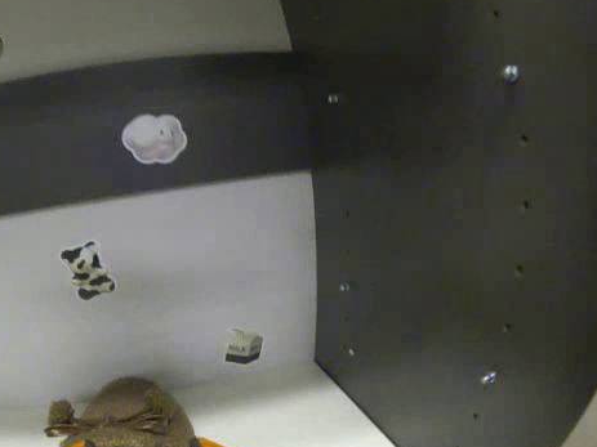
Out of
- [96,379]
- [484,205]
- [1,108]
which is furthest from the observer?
[96,379]

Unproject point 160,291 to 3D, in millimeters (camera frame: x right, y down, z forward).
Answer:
(-120, 69, 344)

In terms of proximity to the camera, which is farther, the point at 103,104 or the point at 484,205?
the point at 103,104

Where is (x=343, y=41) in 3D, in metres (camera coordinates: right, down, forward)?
(0.045, -0.146, 0.275)

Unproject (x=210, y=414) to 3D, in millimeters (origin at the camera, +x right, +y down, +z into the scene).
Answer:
(-67, 197, 333)

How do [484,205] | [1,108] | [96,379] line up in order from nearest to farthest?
[484,205] < [1,108] < [96,379]

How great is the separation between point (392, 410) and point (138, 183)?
294 mm

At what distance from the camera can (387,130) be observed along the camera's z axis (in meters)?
0.26

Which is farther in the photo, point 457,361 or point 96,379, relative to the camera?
point 96,379

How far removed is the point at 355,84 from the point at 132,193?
20.4 centimetres

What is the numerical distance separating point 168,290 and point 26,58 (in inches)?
10.46

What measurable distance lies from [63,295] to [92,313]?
3.2 cm

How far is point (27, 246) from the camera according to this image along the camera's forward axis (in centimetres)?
28.5

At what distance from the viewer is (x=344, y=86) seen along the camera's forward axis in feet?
0.96

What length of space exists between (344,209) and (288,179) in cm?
7.0

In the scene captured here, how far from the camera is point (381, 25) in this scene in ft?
0.76

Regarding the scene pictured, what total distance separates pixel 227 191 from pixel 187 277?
9.4 cm

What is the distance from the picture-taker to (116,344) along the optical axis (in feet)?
1.10

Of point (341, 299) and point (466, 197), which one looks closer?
point (466, 197)

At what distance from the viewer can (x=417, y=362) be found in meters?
0.26

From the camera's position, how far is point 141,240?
1.077 feet

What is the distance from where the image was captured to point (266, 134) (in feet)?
1.19

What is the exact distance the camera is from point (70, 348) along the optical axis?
12.39 inches
